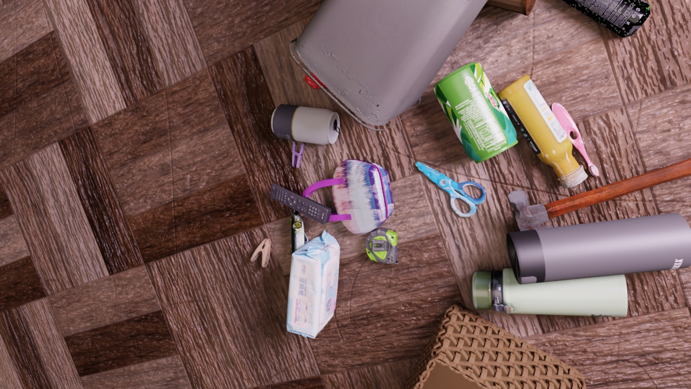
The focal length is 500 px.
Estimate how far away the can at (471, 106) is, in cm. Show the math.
Edge pixels: (453, 72), (498, 154)
Actual size across the view ≈ 15.0 cm
Apparent size = sqrt((498 - 453)^2 + (154 - 72)^2) = 94 px
Distance = focal length * actual size / apparent size = 500 * 15.0 / 94 = 79.8 cm
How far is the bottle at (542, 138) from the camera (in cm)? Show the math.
Edge pixels: (511, 84), (578, 184)
Actual size across the view ≈ 18.9 cm
Apparent size = sqrt((578 - 511)^2 + (184 - 84)^2) = 120 px
Distance = focal length * actual size / apparent size = 500 * 18.9 / 120 = 78.8 cm
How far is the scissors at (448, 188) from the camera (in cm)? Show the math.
Edge pixels: (415, 165), (485, 191)
Actual size across the view ≈ 13.0 cm
Apparent size = sqrt((485 - 415)^2 + (191 - 165)^2) = 75 px
Distance = focal length * actual size / apparent size = 500 * 13.0 / 75 = 86.7 cm
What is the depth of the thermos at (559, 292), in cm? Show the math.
Edge pixels: (471, 288), (628, 295)
Actual size across the view ≈ 25.5 cm
Apparent size = sqrt((628 - 471)^2 + (295 - 288)^2) = 157 px
Distance = focal length * actual size / apparent size = 500 * 25.5 / 157 = 81.2 cm
